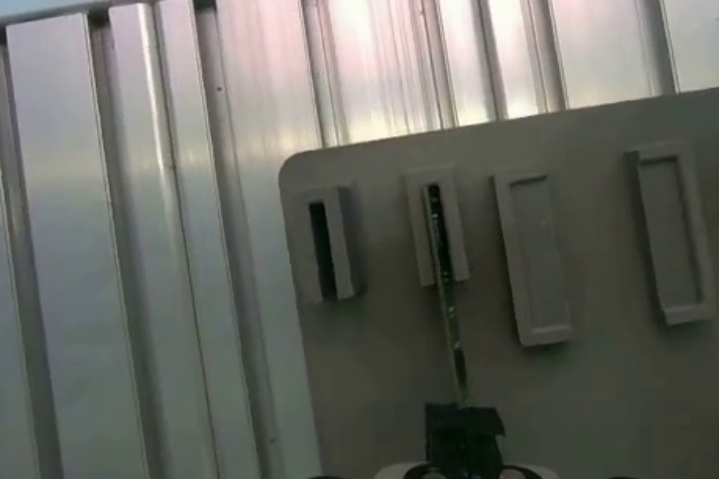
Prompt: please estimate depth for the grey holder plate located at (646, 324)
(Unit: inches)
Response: 8.3 in

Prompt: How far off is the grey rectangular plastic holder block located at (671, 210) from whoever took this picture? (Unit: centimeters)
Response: 20.3 cm

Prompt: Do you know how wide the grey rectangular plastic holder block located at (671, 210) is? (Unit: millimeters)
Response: 19 mm

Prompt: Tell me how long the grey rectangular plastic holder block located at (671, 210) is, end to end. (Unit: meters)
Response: 0.059 m

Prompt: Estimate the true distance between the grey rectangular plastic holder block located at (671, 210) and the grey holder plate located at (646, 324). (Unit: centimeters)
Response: 4.0 cm

